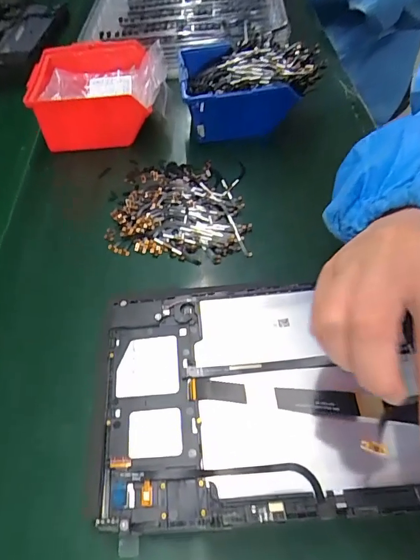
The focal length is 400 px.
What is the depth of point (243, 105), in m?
0.424
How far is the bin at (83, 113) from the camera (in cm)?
48.4
